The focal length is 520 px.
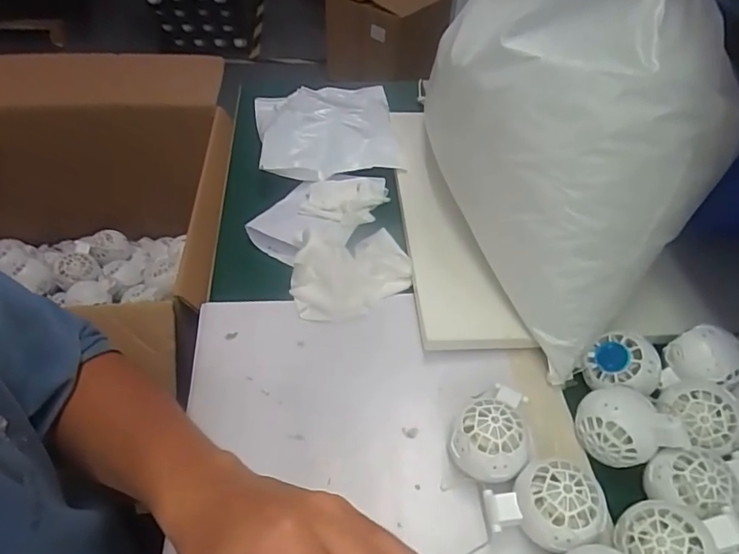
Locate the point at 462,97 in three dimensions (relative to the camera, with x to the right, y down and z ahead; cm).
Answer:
(8.1, -15.6, 45.0)

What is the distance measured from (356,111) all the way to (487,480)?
1.697ft

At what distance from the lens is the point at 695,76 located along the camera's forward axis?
1.210 feet

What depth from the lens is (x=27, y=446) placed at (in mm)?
313

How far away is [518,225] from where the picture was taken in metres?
0.44

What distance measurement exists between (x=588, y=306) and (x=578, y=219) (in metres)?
0.08

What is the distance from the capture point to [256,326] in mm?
518

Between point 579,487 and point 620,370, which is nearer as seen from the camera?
point 579,487

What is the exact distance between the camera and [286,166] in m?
0.65

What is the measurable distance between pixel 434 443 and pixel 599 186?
0.821 ft

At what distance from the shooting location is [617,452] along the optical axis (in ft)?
1.34

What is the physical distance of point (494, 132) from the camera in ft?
1.43

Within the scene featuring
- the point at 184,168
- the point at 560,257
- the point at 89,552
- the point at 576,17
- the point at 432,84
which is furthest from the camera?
the point at 184,168

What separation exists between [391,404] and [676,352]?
0.26 meters

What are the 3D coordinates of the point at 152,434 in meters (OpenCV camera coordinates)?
(-0.136, 0.099, 0.326)

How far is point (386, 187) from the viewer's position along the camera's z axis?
638 millimetres

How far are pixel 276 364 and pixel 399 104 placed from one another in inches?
18.72

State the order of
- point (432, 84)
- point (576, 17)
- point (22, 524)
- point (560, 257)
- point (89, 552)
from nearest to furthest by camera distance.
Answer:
point (22, 524) < point (89, 552) < point (576, 17) < point (560, 257) < point (432, 84)

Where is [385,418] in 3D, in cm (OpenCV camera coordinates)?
(1.4, 12.5, 45.9)

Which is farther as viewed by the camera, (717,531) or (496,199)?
(496,199)

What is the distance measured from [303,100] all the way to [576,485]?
0.59m

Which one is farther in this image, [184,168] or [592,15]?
[184,168]

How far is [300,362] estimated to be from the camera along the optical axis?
1.630ft
